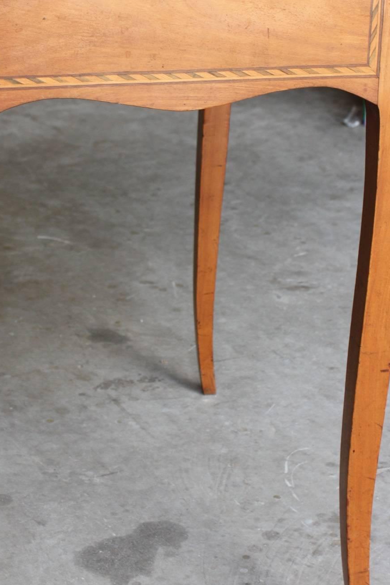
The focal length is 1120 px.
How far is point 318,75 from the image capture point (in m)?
1.06

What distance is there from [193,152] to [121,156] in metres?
0.19

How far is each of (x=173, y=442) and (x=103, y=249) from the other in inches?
29.7

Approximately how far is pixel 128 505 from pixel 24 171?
1.46 meters

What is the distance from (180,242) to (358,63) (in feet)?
4.24

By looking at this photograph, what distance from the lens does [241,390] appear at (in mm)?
1770

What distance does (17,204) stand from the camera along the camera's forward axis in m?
2.54

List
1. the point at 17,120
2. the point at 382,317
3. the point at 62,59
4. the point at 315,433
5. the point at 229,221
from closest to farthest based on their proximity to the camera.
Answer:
the point at 62,59 → the point at 382,317 → the point at 315,433 → the point at 229,221 → the point at 17,120

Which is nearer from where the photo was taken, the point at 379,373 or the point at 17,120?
the point at 379,373

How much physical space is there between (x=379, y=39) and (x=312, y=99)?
247 cm

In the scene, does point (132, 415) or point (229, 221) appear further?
point (229, 221)

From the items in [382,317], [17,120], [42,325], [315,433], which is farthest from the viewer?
[17,120]

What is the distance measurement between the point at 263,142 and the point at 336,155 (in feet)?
0.71

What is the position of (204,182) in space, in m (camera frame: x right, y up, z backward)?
(0.01, 0.16, -1.66)

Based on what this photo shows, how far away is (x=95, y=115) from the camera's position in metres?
3.27

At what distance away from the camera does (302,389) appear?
1769mm

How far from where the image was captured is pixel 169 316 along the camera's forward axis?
2019 mm

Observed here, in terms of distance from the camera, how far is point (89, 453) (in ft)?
5.20

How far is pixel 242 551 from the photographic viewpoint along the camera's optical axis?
1.39 meters

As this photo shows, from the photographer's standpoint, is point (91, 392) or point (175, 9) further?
point (91, 392)

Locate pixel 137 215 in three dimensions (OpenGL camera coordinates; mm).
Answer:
(-129, 172, -2478)

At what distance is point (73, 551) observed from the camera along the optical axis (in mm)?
1375

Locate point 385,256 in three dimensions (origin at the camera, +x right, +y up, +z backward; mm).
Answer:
(193, 37, -1145)
